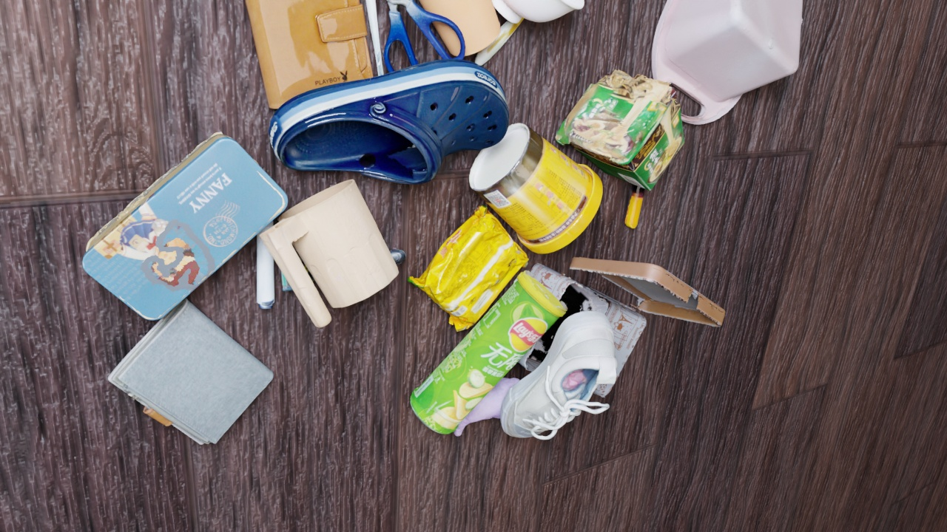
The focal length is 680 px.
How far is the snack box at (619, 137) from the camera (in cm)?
83.7
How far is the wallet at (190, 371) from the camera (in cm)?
68.3
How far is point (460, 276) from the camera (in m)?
0.79
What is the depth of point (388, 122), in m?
0.62
